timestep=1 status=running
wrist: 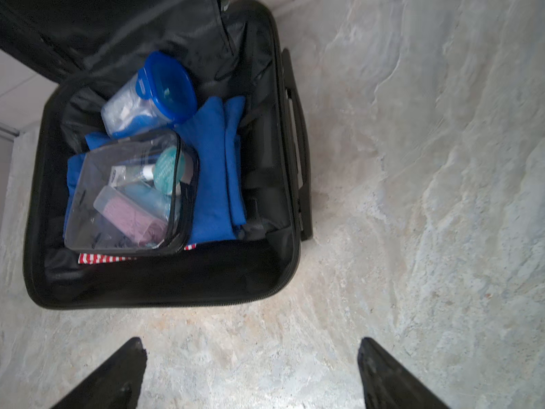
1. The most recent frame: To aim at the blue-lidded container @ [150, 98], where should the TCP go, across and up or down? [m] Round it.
0.12 to the left, 0.09 up
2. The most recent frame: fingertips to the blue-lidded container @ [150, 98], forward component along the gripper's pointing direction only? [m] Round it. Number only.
0.27
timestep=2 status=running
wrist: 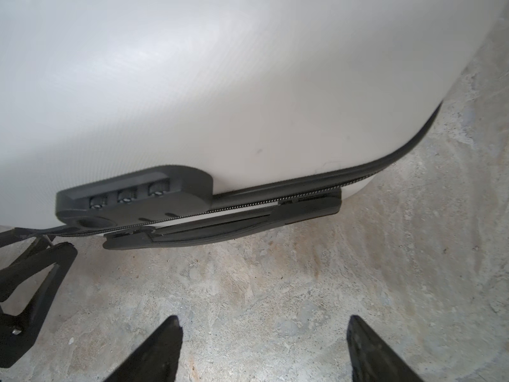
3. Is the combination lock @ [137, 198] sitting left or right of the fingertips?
left
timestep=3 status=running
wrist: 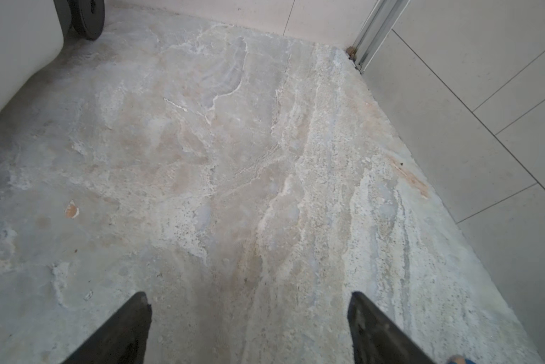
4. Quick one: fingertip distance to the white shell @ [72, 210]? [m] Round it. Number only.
0.13
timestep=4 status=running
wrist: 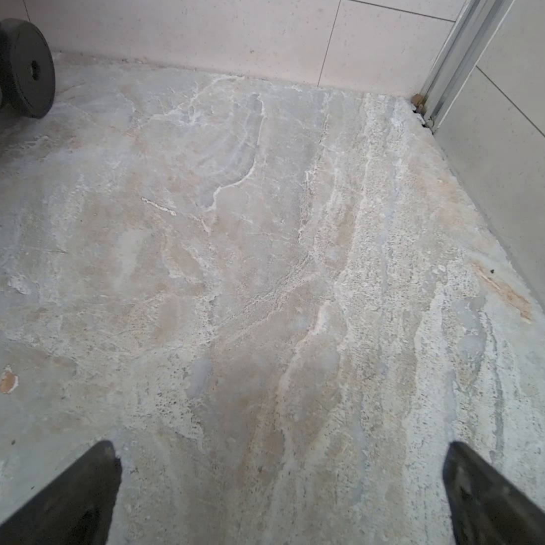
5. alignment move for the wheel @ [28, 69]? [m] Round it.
0.17 to the left, 0.10 up
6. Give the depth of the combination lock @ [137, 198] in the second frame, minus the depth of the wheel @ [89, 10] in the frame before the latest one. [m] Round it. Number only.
-0.15
